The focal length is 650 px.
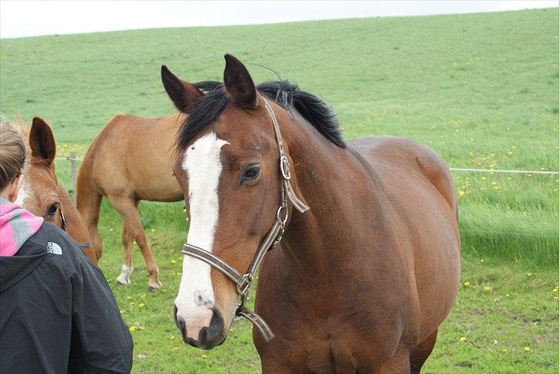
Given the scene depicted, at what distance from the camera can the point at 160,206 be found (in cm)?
955

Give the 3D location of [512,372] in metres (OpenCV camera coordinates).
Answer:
(1.79, 1.42, 5.02)

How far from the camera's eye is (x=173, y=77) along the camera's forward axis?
2656mm

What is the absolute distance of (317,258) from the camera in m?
2.82

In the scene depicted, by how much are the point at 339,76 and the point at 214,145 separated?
951 inches

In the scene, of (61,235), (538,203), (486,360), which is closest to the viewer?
(61,235)

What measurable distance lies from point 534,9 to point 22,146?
4236 centimetres

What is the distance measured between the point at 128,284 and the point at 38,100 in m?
19.4

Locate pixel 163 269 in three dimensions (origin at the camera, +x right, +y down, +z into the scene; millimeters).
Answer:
(-1458, 1030, 8188)

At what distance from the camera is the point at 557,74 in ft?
73.0

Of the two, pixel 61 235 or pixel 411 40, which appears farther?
pixel 411 40

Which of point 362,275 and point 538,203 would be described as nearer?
point 362,275

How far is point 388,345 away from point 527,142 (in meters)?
10.9

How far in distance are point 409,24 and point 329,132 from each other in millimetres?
36651

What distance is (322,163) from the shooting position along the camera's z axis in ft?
9.18

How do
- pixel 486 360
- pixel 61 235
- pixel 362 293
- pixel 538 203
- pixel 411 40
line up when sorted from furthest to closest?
pixel 411 40, pixel 538 203, pixel 486 360, pixel 362 293, pixel 61 235

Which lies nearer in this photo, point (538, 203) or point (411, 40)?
point (538, 203)

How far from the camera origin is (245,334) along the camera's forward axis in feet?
19.6

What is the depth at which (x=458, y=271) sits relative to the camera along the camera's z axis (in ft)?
14.0

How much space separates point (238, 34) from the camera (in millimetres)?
38938

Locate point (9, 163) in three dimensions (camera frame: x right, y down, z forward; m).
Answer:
(-0.78, -0.07, 1.89)

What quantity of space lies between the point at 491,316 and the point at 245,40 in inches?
1242

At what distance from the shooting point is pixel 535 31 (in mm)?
30781
